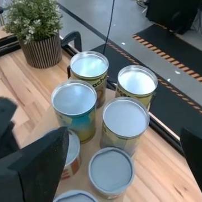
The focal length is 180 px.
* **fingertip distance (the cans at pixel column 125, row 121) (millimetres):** 153
